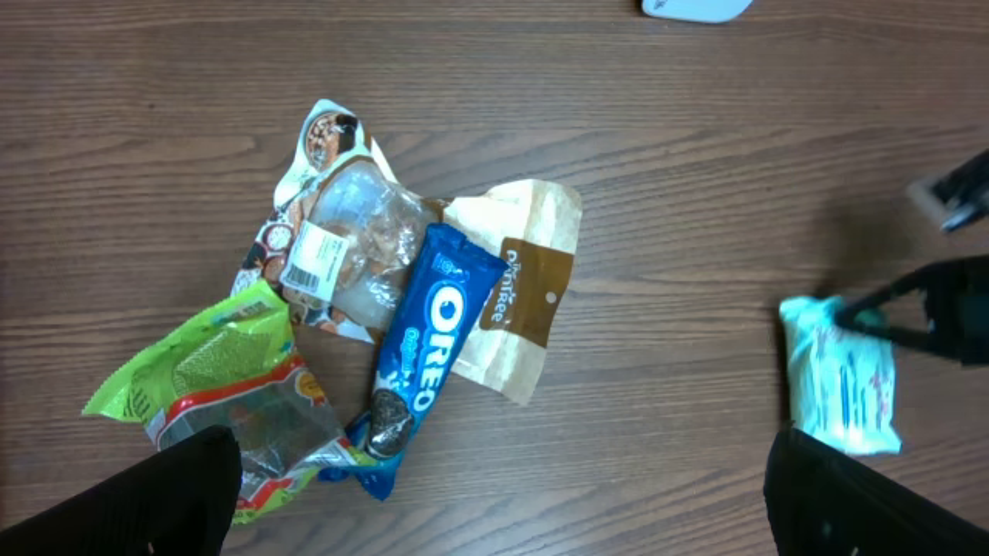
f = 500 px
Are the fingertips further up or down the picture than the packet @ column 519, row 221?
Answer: Down.
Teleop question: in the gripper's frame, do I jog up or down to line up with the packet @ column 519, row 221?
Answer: Down.
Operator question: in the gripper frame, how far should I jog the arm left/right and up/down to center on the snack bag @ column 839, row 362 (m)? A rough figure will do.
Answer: 0.27 m to the right / 0.16 m down.
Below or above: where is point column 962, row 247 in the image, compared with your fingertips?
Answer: Above.
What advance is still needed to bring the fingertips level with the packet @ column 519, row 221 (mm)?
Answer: 254 mm.
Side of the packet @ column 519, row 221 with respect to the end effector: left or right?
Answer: Right.
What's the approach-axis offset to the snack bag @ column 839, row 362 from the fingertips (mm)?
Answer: 251 mm.
